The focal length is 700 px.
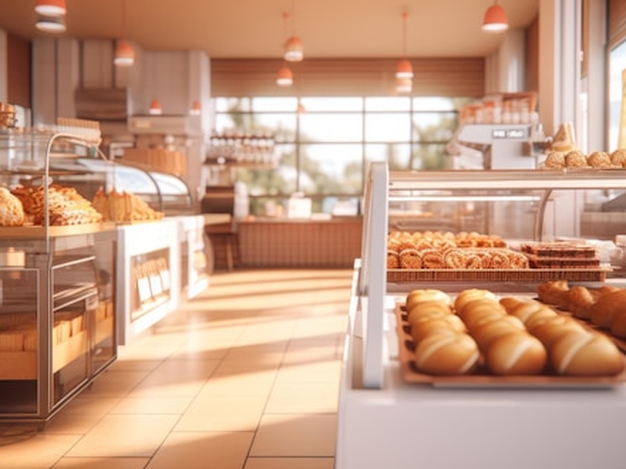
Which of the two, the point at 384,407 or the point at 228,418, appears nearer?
the point at 384,407

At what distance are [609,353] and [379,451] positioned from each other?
17.9 inches

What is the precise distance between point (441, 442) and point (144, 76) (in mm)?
10514

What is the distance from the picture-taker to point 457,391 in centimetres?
128

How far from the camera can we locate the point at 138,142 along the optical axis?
10.6 meters

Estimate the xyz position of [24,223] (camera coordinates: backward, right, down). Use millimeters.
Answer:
(-3263, -1334, -50)

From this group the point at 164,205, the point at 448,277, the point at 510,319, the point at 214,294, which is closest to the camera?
the point at 510,319

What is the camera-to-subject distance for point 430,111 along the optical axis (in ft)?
38.2

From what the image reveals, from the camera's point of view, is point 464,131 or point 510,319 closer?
point 510,319

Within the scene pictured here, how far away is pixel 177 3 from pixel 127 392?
20.0ft

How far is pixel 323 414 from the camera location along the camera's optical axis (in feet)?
10.9

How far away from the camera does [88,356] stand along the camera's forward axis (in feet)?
12.1

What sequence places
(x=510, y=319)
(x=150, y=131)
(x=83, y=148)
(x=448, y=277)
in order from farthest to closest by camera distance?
(x=150, y=131)
(x=83, y=148)
(x=448, y=277)
(x=510, y=319)

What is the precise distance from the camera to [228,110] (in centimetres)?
1166

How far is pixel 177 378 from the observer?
405 cm

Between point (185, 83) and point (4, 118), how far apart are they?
7.35 metres

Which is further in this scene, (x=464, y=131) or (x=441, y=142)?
(x=441, y=142)

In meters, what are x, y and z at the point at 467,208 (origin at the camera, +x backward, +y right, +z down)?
(-5.68, 1.25, -0.21)

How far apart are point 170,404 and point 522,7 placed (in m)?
7.14

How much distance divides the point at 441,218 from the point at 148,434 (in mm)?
3680

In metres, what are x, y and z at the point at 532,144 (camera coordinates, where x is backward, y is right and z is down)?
(-5.09, 1.59, -0.66)

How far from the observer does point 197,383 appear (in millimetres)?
3956

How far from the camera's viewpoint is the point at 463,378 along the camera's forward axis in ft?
4.13
